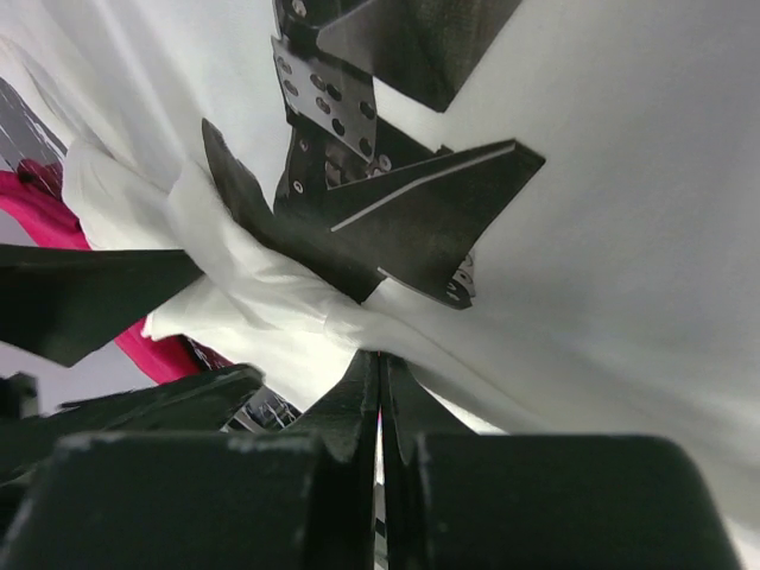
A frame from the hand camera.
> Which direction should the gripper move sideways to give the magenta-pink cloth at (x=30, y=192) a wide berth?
right
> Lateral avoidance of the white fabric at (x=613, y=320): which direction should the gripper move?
left
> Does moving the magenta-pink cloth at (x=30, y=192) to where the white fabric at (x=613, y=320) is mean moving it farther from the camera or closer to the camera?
closer
